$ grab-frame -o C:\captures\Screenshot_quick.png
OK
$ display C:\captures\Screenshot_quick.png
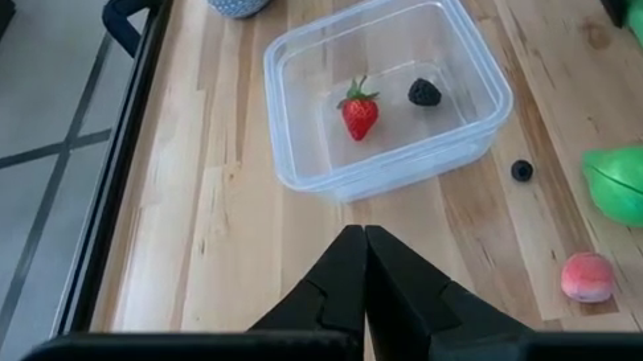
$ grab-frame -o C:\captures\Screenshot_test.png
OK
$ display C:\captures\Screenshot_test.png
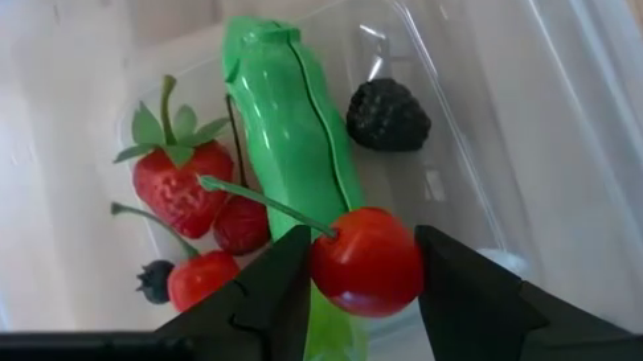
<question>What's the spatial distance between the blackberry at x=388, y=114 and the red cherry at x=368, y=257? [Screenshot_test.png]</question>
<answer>about 5.5 cm</answer>
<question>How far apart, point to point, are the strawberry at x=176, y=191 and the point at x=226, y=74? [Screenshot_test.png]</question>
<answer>about 3.9 cm</answer>
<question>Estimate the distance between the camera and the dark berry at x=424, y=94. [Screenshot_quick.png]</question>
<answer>about 35.7 cm</answer>
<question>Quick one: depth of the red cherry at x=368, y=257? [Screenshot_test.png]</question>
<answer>about 9.3 cm</answer>
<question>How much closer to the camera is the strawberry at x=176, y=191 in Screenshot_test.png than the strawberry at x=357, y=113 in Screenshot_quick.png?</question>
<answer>22.2 cm</answer>
